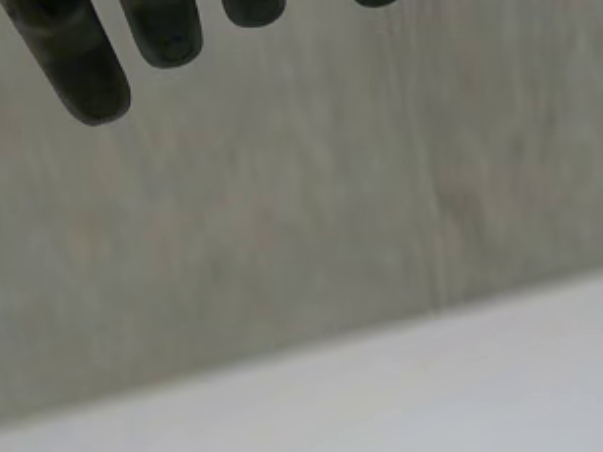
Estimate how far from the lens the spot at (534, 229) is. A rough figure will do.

The camera is 76cm from the spot at (534, 229).

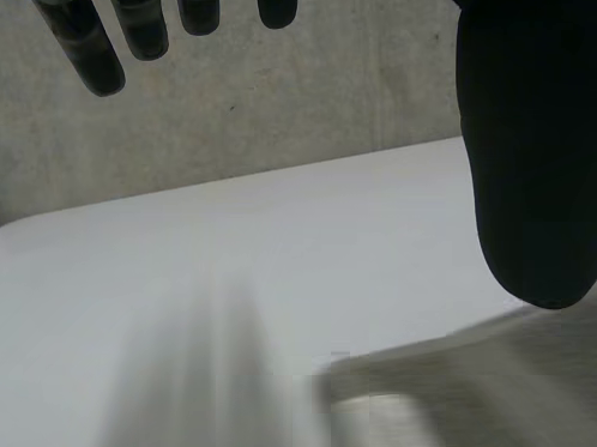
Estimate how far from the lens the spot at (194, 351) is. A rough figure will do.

The camera is 32cm from the spot at (194, 351).

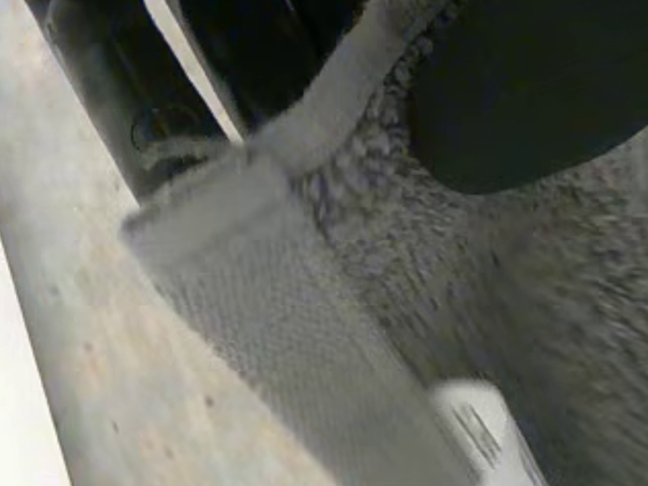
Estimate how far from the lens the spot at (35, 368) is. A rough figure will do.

The camera is 59cm from the spot at (35, 368).

